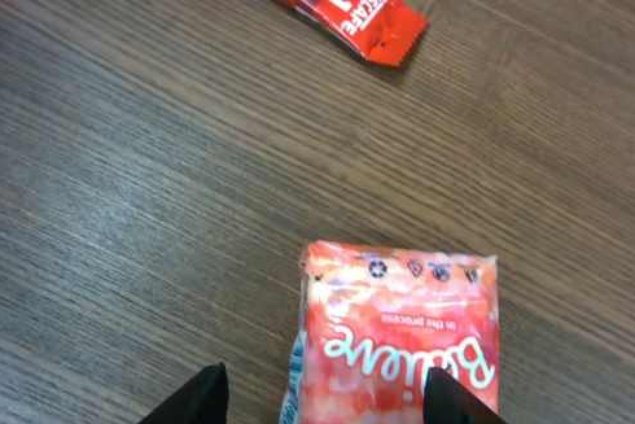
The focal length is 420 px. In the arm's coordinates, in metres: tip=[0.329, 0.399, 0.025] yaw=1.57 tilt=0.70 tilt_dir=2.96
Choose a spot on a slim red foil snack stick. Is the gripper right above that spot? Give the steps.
Slim red foil snack stick: pixel (376, 25)
Where the gripper would land: (322, 385)
Offset right in the picture ~ 0.022 m
Offset up in the picture ~ 0.122 m
Picture right, in the arm's axes = (cos(yaw), sin(yaw)) = (cos(1.57), sin(1.57)) = (0.001, 1.000)
Picture up, in the arm's axes = (-sin(yaw), cos(yaw)) = (-1.000, 0.001)
Move = offset right * picture right + offset up * picture up = 0.022 * (0.001, 1.000) + 0.122 * (-1.000, 0.001) = (-0.122, 0.022) m
Target = tip + move = (0.329, 0.399) + (-0.122, 0.022) = (0.207, 0.421) m
Distance to move = sqrt((-0.122)**2 + 0.022**2) = 0.124 m
Lined up (within 0.02 m)? 0.124 >= 0.02, so no
